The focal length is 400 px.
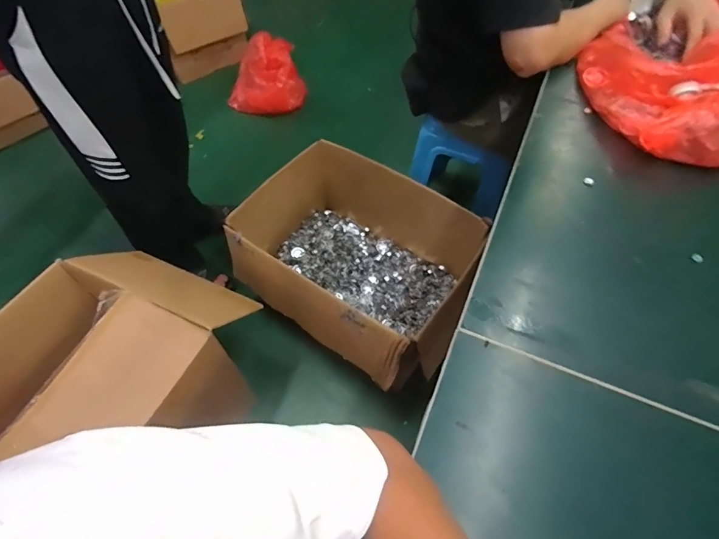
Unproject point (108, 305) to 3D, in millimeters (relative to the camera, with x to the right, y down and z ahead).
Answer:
(-505, 72, 806)

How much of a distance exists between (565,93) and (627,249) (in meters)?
0.314

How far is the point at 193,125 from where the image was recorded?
1.822 metres

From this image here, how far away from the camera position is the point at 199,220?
1307mm

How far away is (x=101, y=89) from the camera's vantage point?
836mm

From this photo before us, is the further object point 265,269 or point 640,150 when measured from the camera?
point 265,269

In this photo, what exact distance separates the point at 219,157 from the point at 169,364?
1249 mm

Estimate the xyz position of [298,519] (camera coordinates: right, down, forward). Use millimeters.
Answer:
(-37, 150, 241)

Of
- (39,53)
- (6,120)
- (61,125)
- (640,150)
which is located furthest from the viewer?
(6,120)

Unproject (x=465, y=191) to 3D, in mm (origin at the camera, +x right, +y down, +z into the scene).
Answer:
(439, -324, 1663)

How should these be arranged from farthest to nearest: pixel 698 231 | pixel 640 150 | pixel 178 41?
pixel 178 41 → pixel 640 150 → pixel 698 231

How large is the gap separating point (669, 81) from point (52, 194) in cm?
193.1

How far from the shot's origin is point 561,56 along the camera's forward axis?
705mm

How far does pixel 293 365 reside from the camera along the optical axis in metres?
1.134

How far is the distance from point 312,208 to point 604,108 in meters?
0.930

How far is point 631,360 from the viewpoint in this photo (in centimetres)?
42.8

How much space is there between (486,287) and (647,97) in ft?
1.400

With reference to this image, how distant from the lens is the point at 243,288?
1.263m

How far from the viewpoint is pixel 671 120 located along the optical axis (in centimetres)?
55.2

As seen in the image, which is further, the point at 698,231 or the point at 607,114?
the point at 607,114

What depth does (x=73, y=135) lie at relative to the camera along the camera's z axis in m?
0.838

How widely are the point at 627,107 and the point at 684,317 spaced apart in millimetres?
348

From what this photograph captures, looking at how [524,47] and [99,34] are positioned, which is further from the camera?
[99,34]
